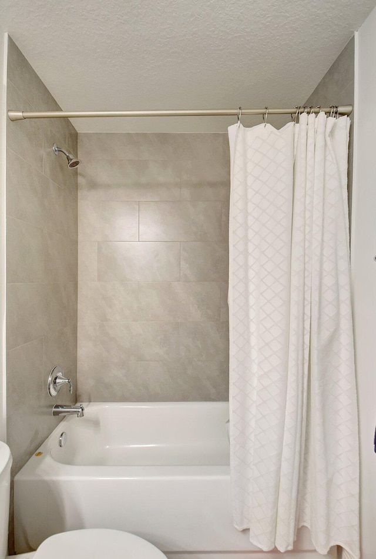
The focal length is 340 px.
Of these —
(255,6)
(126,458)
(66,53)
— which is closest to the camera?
(255,6)

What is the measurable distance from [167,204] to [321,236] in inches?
51.8

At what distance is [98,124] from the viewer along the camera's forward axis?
89.0 inches

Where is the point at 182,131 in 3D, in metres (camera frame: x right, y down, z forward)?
(-0.04, -1.06, 2.40)

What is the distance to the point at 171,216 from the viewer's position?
2.42 metres

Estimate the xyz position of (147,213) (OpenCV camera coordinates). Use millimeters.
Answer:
(-294, -473, 2410)

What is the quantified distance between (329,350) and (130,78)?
5.36 ft

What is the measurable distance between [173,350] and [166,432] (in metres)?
0.57

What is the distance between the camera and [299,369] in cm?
134

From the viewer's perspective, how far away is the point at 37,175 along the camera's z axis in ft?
5.60

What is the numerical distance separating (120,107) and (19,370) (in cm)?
160

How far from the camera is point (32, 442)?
164 cm

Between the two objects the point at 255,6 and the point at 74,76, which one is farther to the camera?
the point at 74,76

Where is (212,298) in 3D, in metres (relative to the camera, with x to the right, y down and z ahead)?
(0.18, 0.14, 2.43)

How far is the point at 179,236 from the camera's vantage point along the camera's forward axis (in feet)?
7.95

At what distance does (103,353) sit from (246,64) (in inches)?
77.9

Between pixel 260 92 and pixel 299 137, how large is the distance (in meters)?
0.71

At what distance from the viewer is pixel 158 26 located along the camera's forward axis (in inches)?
53.4

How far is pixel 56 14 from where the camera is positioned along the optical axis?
4.28ft

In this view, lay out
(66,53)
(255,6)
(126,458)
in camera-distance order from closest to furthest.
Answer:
(255,6)
(66,53)
(126,458)

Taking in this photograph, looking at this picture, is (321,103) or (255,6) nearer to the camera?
(255,6)

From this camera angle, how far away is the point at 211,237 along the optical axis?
2.43 meters
